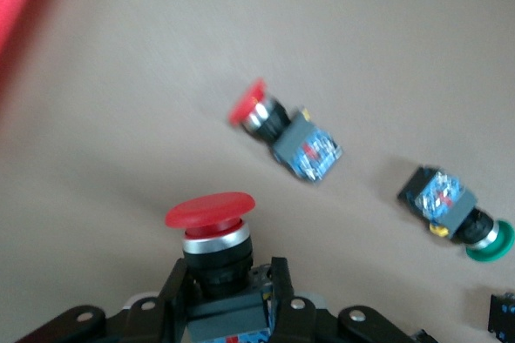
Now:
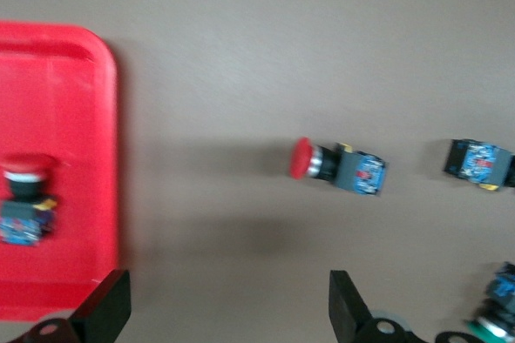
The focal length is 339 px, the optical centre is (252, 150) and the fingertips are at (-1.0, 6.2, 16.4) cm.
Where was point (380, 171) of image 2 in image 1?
[330, 157]
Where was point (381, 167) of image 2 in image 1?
[332, 153]
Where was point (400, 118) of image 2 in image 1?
[376, 115]
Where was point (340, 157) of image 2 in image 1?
[291, 122]
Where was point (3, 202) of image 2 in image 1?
out of view
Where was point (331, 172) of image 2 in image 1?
[275, 131]
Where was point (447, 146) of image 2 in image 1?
[412, 170]
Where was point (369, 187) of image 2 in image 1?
[310, 169]
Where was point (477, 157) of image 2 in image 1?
[440, 189]
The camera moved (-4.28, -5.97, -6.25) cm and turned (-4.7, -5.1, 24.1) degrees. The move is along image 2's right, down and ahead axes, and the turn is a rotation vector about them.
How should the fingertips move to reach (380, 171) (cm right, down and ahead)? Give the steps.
Match in image 1: (330, 157)
Lens distortion: small
Corrected for the turn = (330, 157) rotated by (4.7, 5.1, -24.1) degrees = (352, 90)
Shift in y = 90 - 171 = -81 px
Pixels from centre = 90 - 150 = -60 px
Depth = (focal length * move down - pixels from centre * move ahead) / shift = (339 * (-5.97) - (-60) * (-6.25)) / (-81) = (-2023.83 - 375) / (-81) = -2398.83 / (-81) = 29.6 cm
Right of the camera = (x - centre x) * depth / focal length = (380 - 252) * 29.6 / 339 = 11.2 cm
Down from the camera = (y - centre y) * depth / focal length = (171 - 150) * 29.6 / 339 = 1.8 cm
From the fingertips = (right, down, depth) - fingertips = (11.2, 1.8, 29.6) - (-1.0, 6.2, 16.4) = (12.2, -4.4, 13.2) cm
Is that point where the fingertips would close? no
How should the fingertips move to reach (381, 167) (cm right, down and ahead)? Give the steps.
Match in image 1: (332, 153)
Lens distortion: small
Corrected for the turn = (332, 153) rotated by (4.7, 5.1, -24.1) degrees = (353, 85)
Shift in y = 85 - 167 = -82 px
Pixels from centre = 85 - 150 = -65 px
Depth = (focal length * move down - pixels from centre * move ahead) / shift = (339 * (-5.97) - (-65) * (-6.25)) / (-82) = (-2023.83 - 406.25) / (-82) = -2430.08 / (-82) = 29.6 cm
Right of the camera = (x - centre x) * depth / focal length = (381 - 252) * 29.6 / 339 = 11.3 cm
Down from the camera = (y - centre y) * depth / focal length = (167 - 150) * 29.6 / 339 = 1.5 cm
From the fingertips = (right, down, depth) - fingertips = (11.3, 1.5, 29.6) - (-1.0, 6.2, 16.4) = (12.3, -4.7, 13.2) cm
Is that point where the fingertips would close? no
